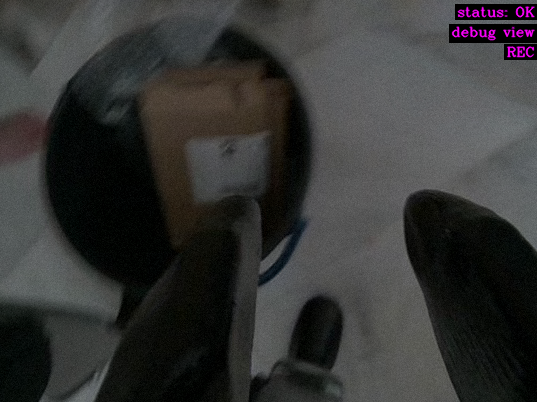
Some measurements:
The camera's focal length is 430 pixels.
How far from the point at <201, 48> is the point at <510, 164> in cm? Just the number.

50

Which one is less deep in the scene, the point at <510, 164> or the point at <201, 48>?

point at <201, 48>

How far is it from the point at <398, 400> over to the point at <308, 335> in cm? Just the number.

18

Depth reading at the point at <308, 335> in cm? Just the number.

62

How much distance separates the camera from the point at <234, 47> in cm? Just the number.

45

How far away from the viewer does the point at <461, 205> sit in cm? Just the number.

8

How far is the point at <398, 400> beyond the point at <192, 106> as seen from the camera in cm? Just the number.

18

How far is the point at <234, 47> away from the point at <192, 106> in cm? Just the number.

8

